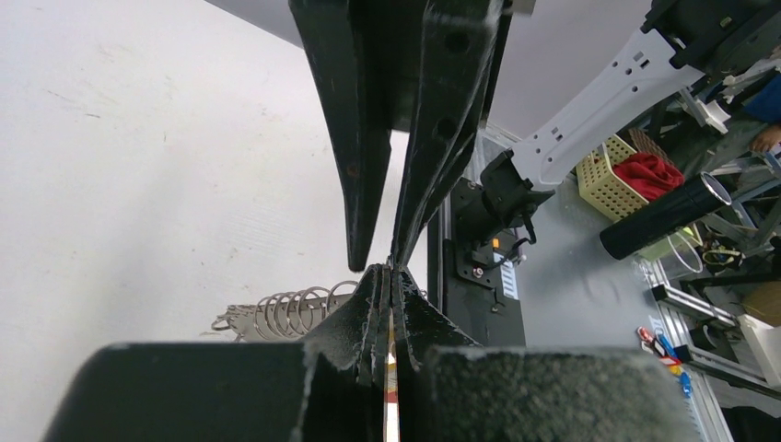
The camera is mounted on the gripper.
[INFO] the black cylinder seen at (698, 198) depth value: 27 in
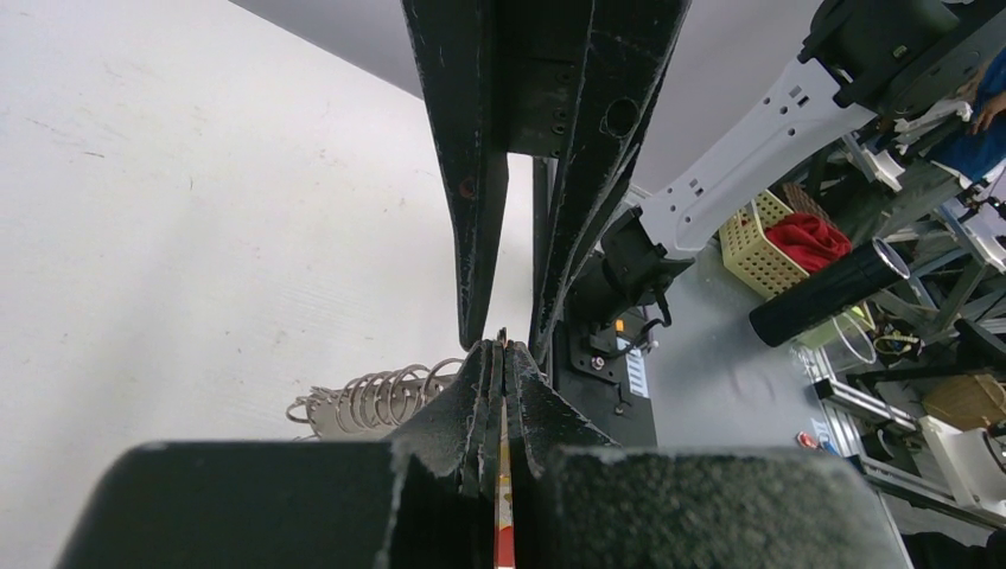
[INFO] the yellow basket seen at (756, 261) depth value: 34 in
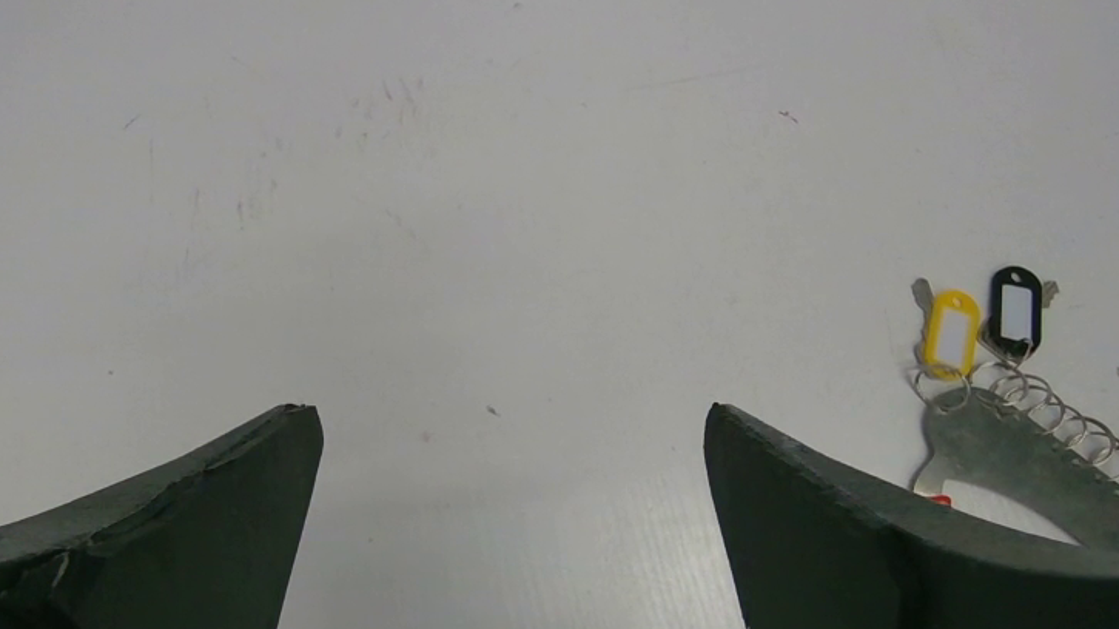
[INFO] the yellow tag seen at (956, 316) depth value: 13 in
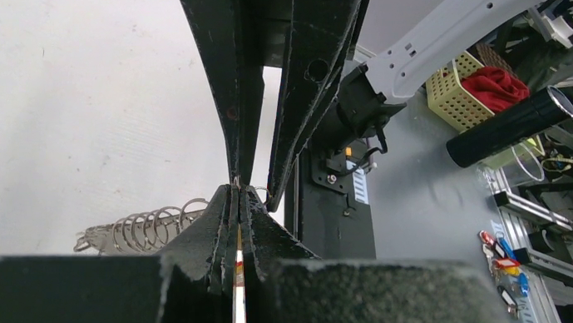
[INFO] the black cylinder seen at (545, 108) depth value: 25 in
